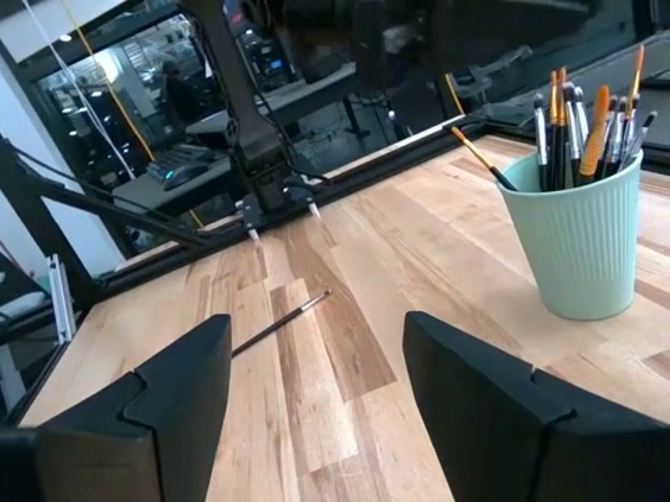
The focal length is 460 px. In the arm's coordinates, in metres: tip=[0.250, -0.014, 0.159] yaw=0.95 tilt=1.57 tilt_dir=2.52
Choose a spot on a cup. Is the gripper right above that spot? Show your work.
Cup: at (575, 223)
Spot straight below the gripper: below the picture
Offset right in the picture ≈ 0.142 m
Offset up in the picture ≈ 0.169 m
Picture right, in the arm's axes = (cos(yaw), sin(yaw)) = (cos(0.95), sin(0.95)) = (0.582, 0.813)
Picture up, in the arm's axes = (-sin(yaw), cos(yaw)) = (-0.813, 0.582)
Move = offset right × picture right + offset up × picture up = 0.142 × (0.582, 0.813) + 0.169 × (-0.813, 0.582) = (-0.055, 0.214) m
Target = tip + move = (0.250, -0.014) + (-0.055, 0.214) = (0.195, 0.200) m
Distance to move = √((-0.055)² + 0.214²) = 0.221 m
Lined up (within 0.02 m)? 0.221 ≥ 0.02, so no
